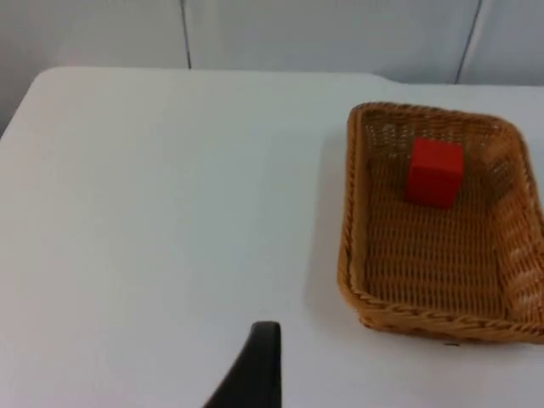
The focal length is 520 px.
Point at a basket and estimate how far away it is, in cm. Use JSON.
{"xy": [456, 272], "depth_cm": 49.8}
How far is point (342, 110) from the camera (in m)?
0.705
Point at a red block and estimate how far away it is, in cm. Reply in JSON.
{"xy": [435, 174], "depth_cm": 52.2}
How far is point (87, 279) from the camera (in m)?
0.496
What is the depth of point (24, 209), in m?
0.556
